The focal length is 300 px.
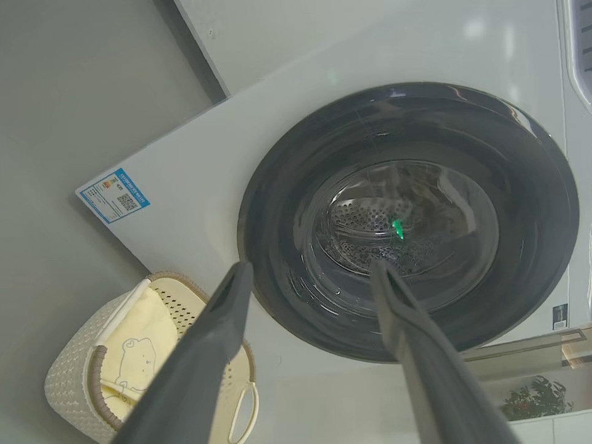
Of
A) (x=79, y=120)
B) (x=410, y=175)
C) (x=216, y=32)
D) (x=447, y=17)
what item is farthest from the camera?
(x=216, y=32)

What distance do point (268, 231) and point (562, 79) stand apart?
15.83 inches

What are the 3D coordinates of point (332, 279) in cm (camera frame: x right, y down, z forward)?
(6.4, 10.4, 53.4)

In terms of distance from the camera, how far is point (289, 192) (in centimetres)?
40.4

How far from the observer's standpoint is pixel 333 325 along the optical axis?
20.83 inches

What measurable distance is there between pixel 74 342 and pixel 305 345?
365mm

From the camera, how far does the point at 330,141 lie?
0.363 meters

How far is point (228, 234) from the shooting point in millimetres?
459

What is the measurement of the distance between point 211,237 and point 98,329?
0.618 ft

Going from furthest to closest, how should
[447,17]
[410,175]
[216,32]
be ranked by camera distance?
[216,32] → [410,175] → [447,17]

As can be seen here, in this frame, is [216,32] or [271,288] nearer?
[271,288]

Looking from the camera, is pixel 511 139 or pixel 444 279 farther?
pixel 444 279

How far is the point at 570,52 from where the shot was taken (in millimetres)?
320

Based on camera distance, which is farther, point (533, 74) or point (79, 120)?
point (79, 120)

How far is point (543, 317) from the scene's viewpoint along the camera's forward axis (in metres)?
0.488

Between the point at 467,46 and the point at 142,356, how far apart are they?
0.571 meters

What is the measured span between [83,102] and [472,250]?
2.544ft

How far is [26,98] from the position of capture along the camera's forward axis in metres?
0.529

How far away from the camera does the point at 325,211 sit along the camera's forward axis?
0.464 m

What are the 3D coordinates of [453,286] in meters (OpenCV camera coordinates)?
(0.258, 0.106, 0.479)

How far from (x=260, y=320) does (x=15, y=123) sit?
1.730 ft

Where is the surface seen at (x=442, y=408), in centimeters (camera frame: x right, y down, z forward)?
(3.0, 3.8, 5.8)

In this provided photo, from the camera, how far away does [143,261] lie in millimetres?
497
